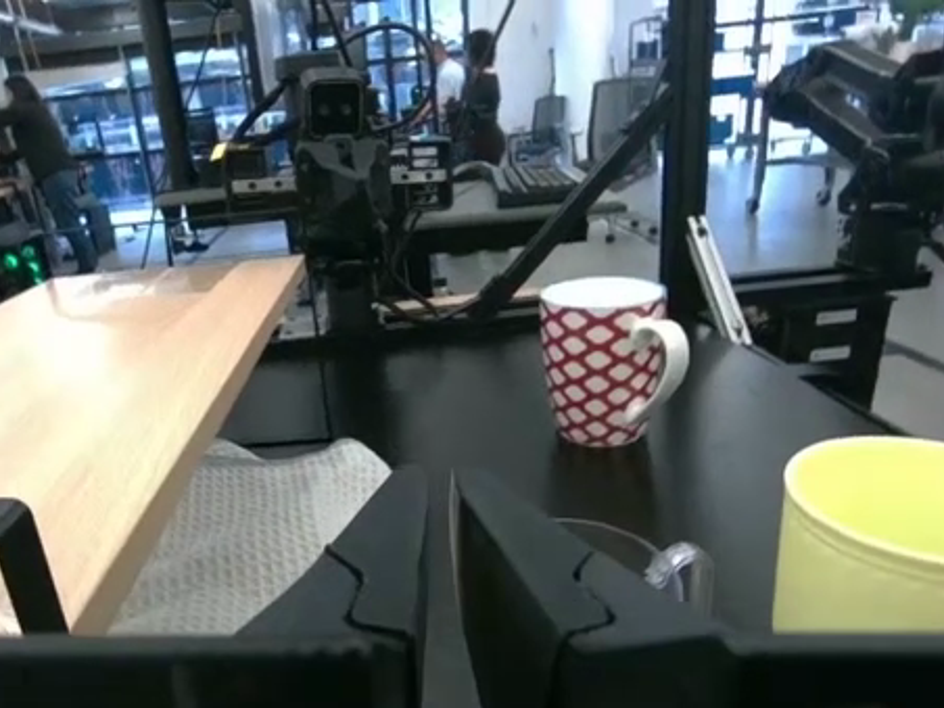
side-to-side offset of the handle at (652, 331) from fingertips
Measure in millimetres.
Answer: 159 millimeters right, more or less.
side-to-side offset of the patterned mug at (615, 351) from fingertips
Measure in millimetres.
Answer: 143 millimeters right, more or less.
side-to-side offset of the yellow mug at (911, 512) from fingertips
Measure in millimetres.
Answer: 205 millimeters right, more or less.
How far forward is the handle at (652, 331), measured from the fingertips along where the gripper points? Measure in millimetres.
Answer: 308 millimeters or so.
Would the jaws have to travel up or down in the wrist-cam image to be aimed directly at the yellow mug at (911, 512)?
Answer: Go down to aim at the yellow mug at (911, 512).
In this picture, how far from the camera is the patterned mug at (615, 351)? Measure in millimetres.
Answer: The depth is 437 millimeters.
